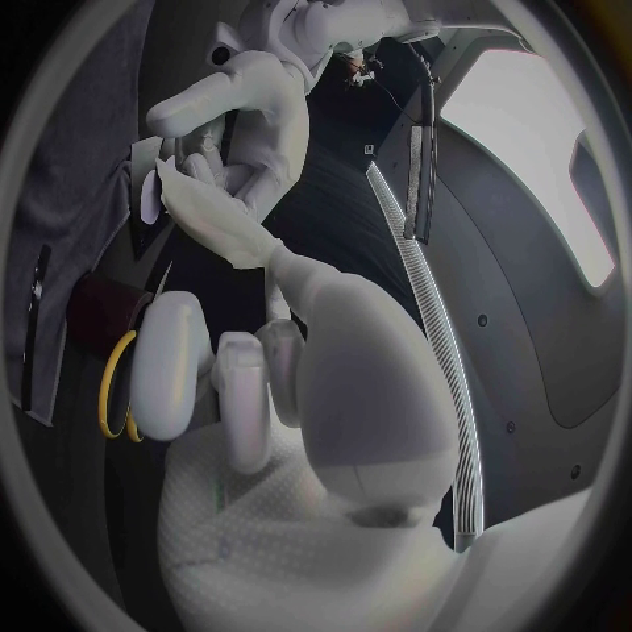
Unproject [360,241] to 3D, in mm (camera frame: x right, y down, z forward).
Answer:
(466, -576, 1616)

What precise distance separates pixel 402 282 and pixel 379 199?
1.221 m

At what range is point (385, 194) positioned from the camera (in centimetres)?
212.8

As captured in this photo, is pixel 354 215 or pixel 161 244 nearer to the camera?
pixel 161 244

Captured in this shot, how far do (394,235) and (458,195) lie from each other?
2.751ft

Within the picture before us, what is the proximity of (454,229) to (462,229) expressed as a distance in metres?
0.081

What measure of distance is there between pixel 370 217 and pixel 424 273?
84.2 cm

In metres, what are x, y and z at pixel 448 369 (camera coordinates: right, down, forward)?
(1.066, 0.335, 1.116)

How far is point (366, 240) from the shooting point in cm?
166.6

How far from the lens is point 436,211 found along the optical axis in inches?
53.72

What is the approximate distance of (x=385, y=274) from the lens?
152.6cm

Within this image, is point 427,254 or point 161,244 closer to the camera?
point 161,244

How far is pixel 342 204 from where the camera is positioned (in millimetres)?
1830

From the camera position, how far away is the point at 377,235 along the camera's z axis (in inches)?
70.77

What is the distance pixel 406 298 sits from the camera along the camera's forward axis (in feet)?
4.894

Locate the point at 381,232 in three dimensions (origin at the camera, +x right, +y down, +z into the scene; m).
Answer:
(0.796, -0.770, 1.859)

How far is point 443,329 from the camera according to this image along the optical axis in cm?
123.2

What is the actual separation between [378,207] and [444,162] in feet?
3.408

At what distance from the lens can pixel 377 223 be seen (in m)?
1.927

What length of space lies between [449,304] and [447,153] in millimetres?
1211
